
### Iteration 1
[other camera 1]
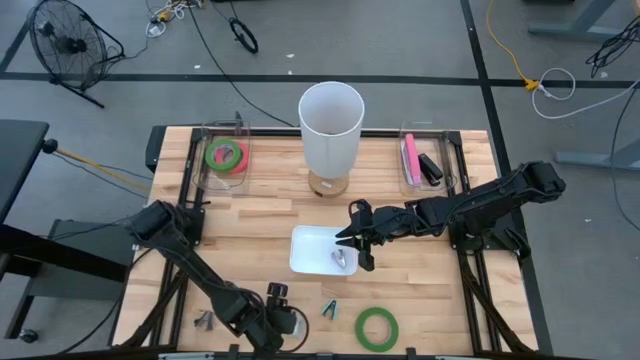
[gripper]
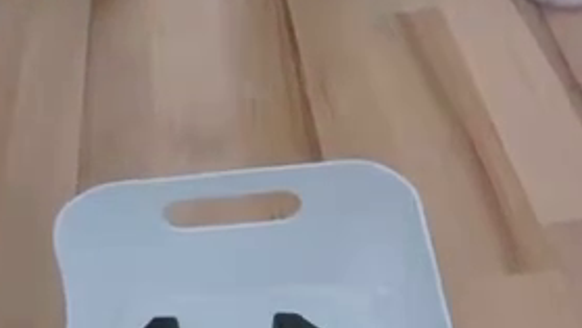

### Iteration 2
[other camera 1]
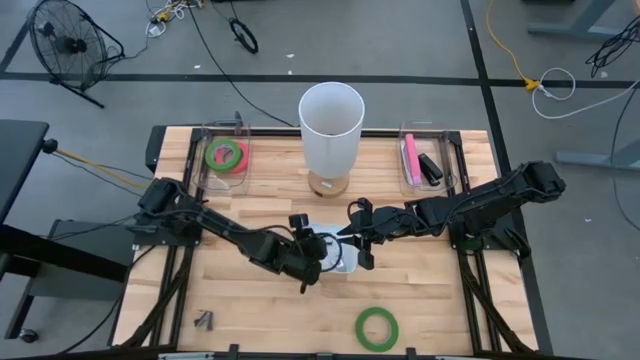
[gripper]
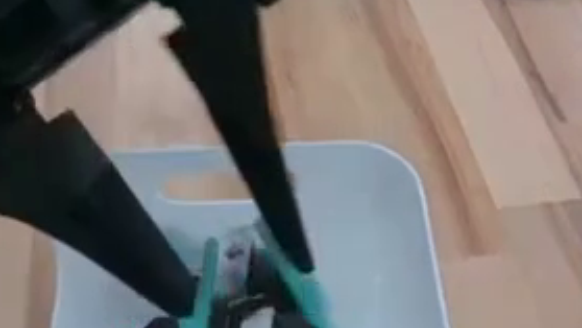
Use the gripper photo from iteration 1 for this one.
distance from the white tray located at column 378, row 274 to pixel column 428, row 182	0.079 metres.
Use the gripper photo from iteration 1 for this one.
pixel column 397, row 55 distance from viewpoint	0.436 metres.
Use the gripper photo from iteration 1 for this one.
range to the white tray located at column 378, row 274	0.307 metres.
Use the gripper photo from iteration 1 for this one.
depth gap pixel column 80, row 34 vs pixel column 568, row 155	0.085 metres.
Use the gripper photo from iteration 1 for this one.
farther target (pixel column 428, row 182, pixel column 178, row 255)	Pixel column 428, row 182.
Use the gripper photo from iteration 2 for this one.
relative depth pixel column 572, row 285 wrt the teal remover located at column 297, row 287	0.134 metres.
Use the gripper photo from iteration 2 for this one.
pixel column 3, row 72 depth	0.151 metres.
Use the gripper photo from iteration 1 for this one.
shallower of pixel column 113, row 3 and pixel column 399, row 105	Pixel column 399, row 105.
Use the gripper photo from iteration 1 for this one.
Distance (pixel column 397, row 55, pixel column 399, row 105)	0.044 metres.
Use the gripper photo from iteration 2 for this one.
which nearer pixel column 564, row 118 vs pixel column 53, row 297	Pixel column 53, row 297.
